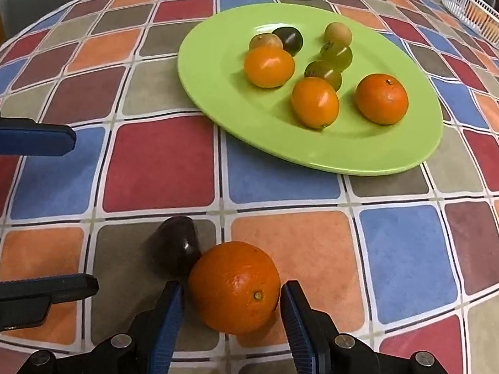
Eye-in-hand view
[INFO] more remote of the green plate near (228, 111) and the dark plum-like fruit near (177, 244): the green plate
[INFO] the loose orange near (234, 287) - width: 3.7 centimeters
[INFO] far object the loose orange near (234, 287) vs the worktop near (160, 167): the worktop
